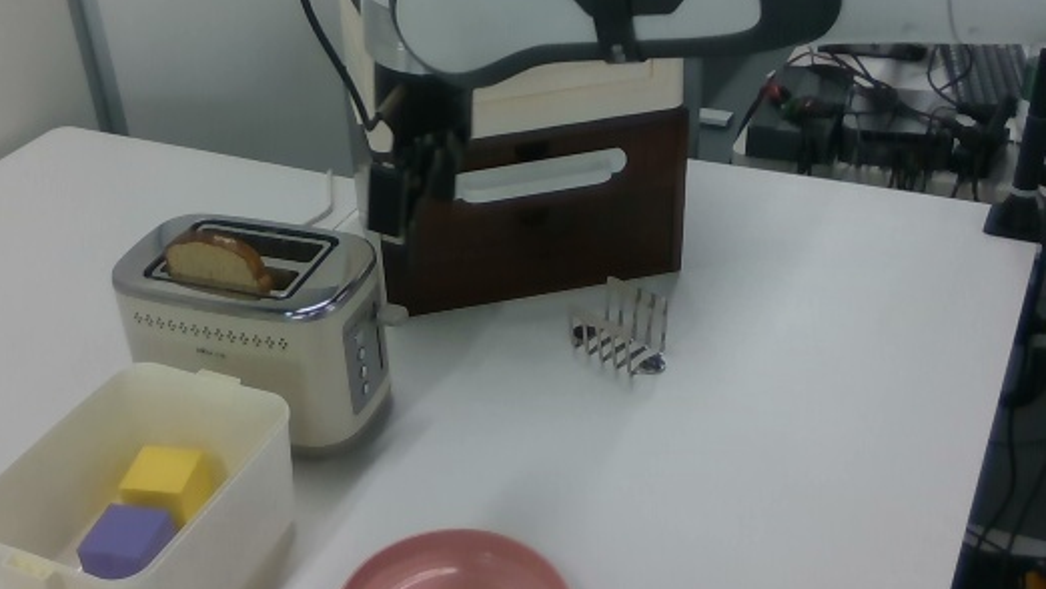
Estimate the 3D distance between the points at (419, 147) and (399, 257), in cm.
9.2
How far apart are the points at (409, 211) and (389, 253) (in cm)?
4.4
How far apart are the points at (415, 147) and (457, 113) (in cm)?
4.0
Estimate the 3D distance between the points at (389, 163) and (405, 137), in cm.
2.5
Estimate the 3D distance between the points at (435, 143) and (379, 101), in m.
0.063
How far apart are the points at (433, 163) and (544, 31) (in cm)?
24.9
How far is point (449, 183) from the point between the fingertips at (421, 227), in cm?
4.7
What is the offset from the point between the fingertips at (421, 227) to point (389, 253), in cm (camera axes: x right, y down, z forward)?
-2.6, 2.2, -4.6
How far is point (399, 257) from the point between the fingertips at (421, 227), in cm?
5.8
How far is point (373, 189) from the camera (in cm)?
89.8
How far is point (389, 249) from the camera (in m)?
0.948
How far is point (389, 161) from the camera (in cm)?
89.2
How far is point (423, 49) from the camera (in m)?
0.720
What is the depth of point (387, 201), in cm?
89.8
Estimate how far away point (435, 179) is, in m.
1.018
